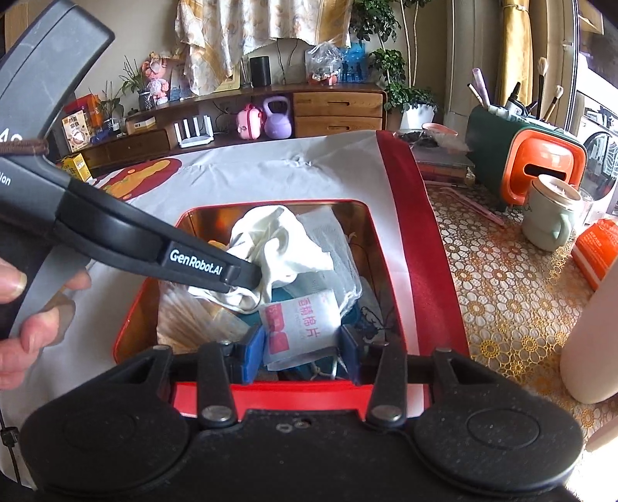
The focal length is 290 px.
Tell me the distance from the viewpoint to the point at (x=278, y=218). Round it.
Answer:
18 centimetres from the camera.
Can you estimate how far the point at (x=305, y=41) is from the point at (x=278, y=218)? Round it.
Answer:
Estimated: 162 centimetres.
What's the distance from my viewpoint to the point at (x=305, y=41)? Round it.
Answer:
Estimated at 126 centimetres.
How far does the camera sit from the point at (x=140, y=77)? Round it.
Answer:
Roughly 145 centimetres from the viewpoint.
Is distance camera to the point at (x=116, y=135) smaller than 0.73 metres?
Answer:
no
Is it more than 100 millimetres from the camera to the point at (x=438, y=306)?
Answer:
yes
